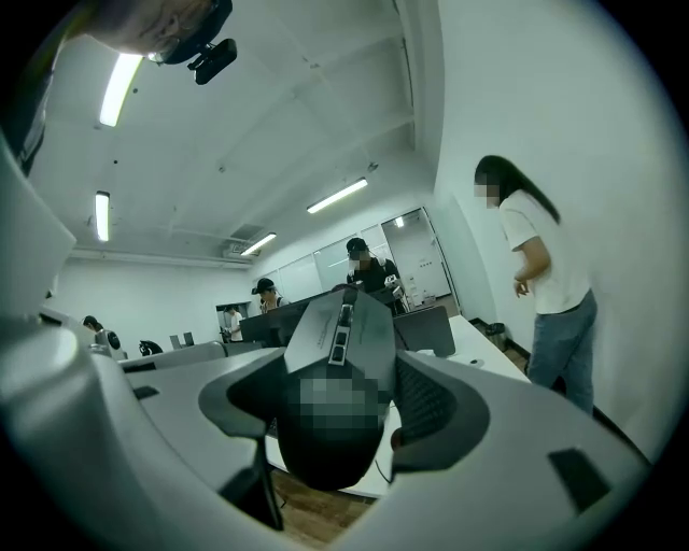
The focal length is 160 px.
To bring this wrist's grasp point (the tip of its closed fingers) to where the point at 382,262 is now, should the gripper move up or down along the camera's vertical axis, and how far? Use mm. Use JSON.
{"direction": "up", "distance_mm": 142}

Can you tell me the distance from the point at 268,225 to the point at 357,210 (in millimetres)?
2469

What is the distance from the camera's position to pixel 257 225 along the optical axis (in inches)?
151.03

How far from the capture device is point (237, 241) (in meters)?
3.866

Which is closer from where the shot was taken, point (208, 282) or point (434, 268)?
point (434, 268)

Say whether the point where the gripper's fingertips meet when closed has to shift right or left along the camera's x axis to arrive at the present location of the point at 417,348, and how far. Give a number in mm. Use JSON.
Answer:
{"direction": "right", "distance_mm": 344}

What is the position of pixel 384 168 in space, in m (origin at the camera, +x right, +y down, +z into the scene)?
(0.833, -2.102, 2.907)

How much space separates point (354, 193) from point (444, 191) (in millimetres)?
1775

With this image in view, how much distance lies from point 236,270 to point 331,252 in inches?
119.64

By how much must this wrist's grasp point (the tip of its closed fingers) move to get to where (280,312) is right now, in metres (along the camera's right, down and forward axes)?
(-0.344, 0.171, 0.751)

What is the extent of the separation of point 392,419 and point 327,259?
3199 mm

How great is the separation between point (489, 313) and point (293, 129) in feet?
12.228

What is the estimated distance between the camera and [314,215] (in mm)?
3553

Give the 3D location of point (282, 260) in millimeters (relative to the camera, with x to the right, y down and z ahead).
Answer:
(-1534, -287, 3939)

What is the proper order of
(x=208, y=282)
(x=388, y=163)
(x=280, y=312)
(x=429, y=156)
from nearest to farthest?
1. (x=280, y=312)
2. (x=429, y=156)
3. (x=388, y=163)
4. (x=208, y=282)

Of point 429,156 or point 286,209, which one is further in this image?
point 286,209

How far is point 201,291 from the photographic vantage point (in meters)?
3.372

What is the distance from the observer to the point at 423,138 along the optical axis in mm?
2069

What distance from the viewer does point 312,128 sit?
1884 millimetres

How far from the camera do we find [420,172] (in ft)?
8.664

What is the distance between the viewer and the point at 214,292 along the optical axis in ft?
12.010

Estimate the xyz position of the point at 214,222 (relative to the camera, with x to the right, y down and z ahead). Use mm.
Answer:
(-2940, -1147, 3060)

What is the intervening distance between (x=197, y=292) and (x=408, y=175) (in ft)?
17.989

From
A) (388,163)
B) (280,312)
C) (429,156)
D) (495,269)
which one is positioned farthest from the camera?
(388,163)

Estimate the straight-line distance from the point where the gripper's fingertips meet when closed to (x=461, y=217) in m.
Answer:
2.436

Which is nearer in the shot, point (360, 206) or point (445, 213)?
point (445, 213)

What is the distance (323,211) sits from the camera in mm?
3472
